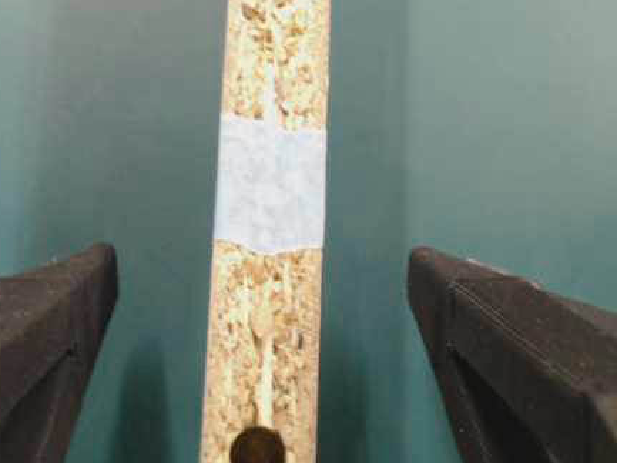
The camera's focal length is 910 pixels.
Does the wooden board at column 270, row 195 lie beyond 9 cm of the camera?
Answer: yes
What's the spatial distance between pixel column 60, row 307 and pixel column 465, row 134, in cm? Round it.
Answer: 8
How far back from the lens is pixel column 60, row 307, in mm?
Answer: 115
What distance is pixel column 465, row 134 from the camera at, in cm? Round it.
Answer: 16
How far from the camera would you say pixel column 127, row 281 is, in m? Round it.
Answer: 0.15
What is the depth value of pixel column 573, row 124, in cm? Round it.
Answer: 17
